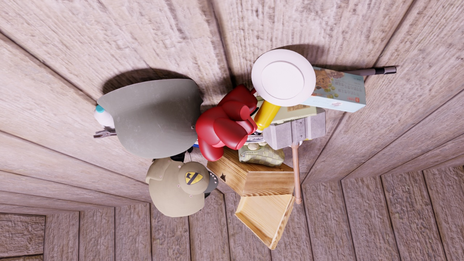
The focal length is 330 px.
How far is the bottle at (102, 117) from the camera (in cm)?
85.5
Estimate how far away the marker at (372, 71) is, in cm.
78.8
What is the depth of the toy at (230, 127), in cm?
77.8
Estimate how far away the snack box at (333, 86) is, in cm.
75.7
